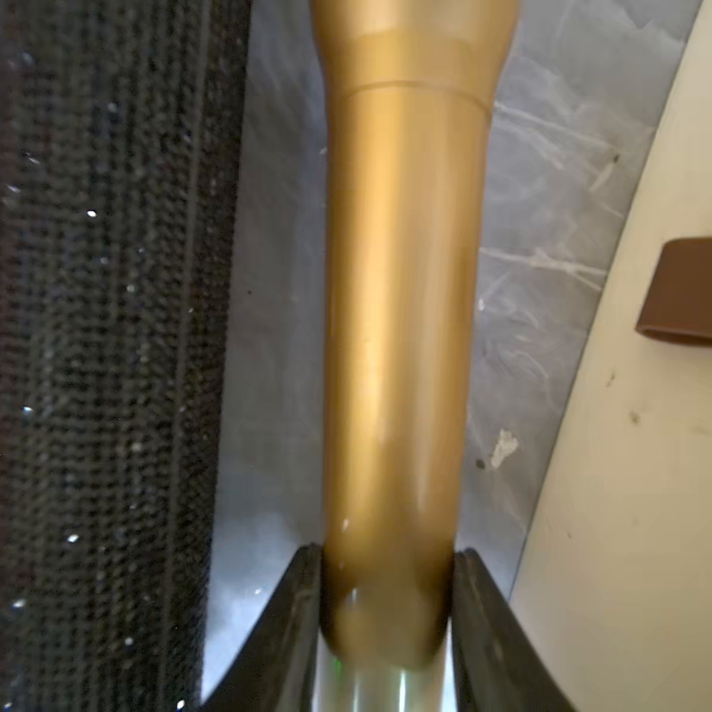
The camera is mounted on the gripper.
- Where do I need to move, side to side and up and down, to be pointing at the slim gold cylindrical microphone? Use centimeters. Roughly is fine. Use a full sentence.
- Getting the TCP in line with the slim gold cylindrical microphone takes 1 centimetre to the right and 10 centimetres up.
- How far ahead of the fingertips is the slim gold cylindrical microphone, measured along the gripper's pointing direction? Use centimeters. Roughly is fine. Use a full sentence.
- Looking down the gripper's axis, the fingertips are behind the slim gold cylindrical microphone by 2 centimetres.
